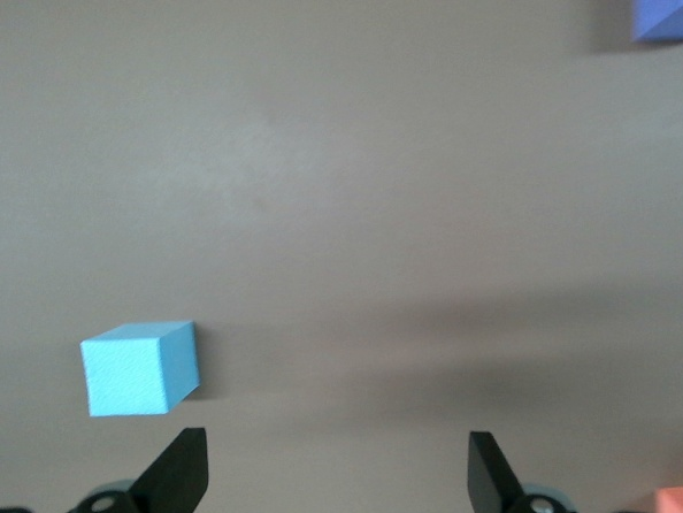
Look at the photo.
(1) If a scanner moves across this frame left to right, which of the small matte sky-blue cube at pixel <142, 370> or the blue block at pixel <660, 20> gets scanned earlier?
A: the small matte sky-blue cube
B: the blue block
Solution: A
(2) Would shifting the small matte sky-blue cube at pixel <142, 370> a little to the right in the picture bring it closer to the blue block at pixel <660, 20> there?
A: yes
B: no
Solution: A
